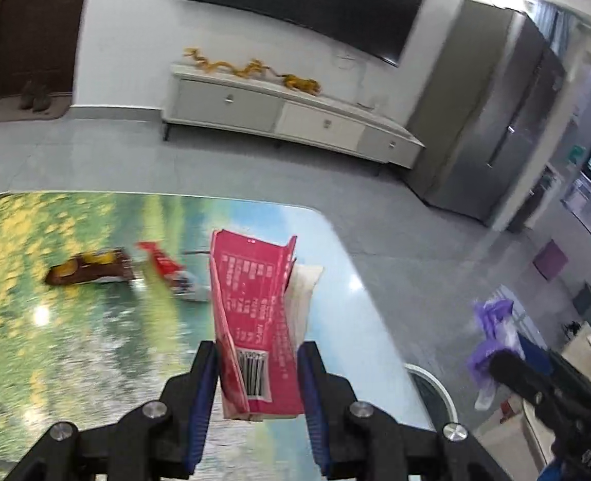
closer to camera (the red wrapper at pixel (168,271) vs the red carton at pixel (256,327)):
the red carton
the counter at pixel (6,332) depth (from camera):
0.208 metres
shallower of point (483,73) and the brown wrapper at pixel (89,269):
the brown wrapper at pixel (89,269)
